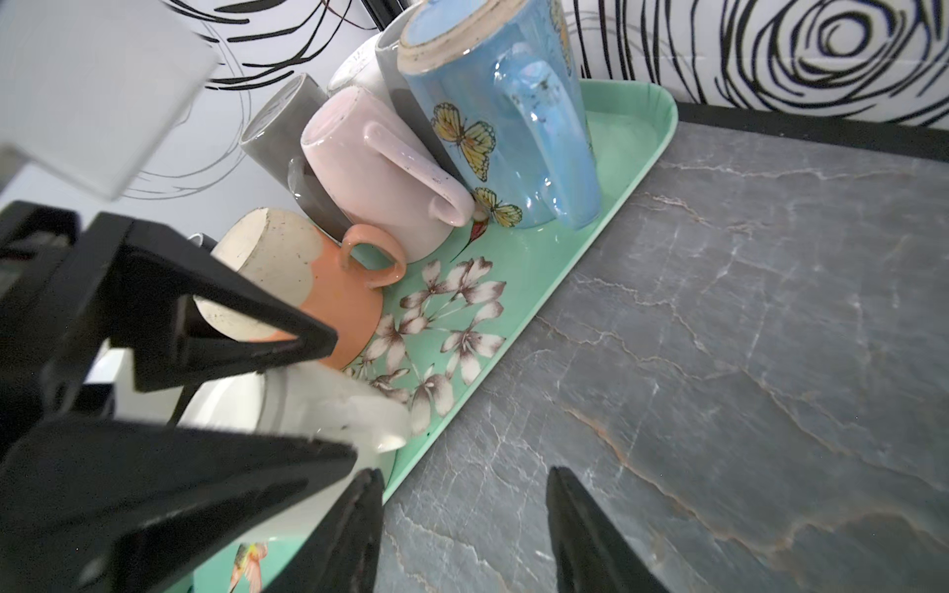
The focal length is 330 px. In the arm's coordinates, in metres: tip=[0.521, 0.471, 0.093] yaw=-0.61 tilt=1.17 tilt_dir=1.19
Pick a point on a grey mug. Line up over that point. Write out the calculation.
Grey mug: pixel (387, 54)
Spot straight below the gripper: (540, 510)
Gap right in the picture ≈ -0.035 m
Gap up in the picture ≈ 0.238 m
Picture right, in the arm's axes = (cos(yaw), sin(yaw)) = (cos(-0.61), sin(-0.61)) = (0.820, -0.573)
Picture up, in the arm's axes = (-sin(yaw), cos(yaw)) = (0.573, 0.820)
Move = gap right · picture right + gap up · picture up = -0.035 · (0.820, -0.573) + 0.238 · (0.573, 0.820) = (0.108, 0.215) m
Goal = tip + move = (0.521, 0.471) + (0.108, 0.215) = (0.629, 0.686) m
Length of the move = √(0.108² + 0.215²) = 0.241 m
Lined up to begin with (within 0.02 m)? 0.241 ≥ 0.02, so no
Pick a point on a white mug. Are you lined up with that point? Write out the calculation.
White mug: pixel (298, 400)
Spot straight below the gripper: (540, 510)
Gap right in the picture ≈ -0.080 m
Gap up in the picture ≈ 0.037 m
Picture right, in the arm's axes = (cos(yaw), sin(yaw)) = (cos(-0.61), sin(-0.61)) = (0.820, -0.573)
Picture up, in the arm's axes = (-sin(yaw), cos(yaw)) = (0.573, 0.820)
Move = gap right · picture right + gap up · picture up = -0.080 · (0.820, -0.573) + 0.037 · (0.573, 0.820) = (-0.044, 0.076) m
Goal = tip + move = (0.521, 0.471) + (-0.044, 0.076) = (0.477, 0.547) m
Length of the move = √((-0.044)² + 0.076²) = 0.088 m
Lined up (within 0.02 m)? 0.088 ≥ 0.02, so no
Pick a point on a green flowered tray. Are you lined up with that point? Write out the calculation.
Green flowered tray: pixel (466, 301)
Spot straight below the gripper: (540, 510)
Gap right in the picture ≈ -0.032 m
Gap up in the picture ≈ 0.112 m
Picture right, in the arm's axes = (cos(yaw), sin(yaw)) = (cos(-0.61), sin(-0.61)) = (0.820, -0.573)
Picture up, in the arm's axes = (-sin(yaw), cos(yaw)) = (0.573, 0.820)
Move = gap right · picture right + gap up · picture up = -0.032 · (0.820, -0.573) + 0.112 · (0.573, 0.820) = (0.038, 0.110) m
Goal = tip + move = (0.521, 0.471) + (0.038, 0.110) = (0.559, 0.581) m
Length of the move = √(0.038² + 0.110²) = 0.116 m
Lined up (within 0.02 m)? 0.116 ≥ 0.02, so no
